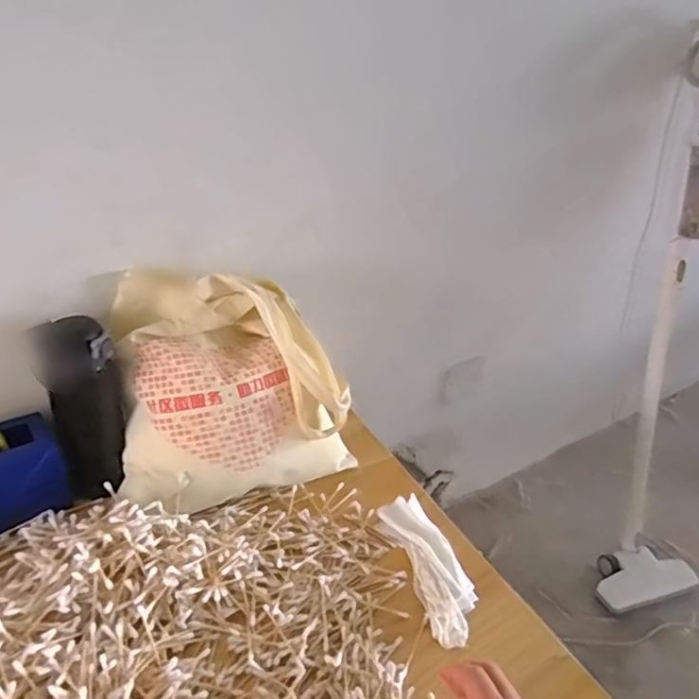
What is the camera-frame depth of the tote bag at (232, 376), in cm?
65.9
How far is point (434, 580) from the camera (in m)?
0.62
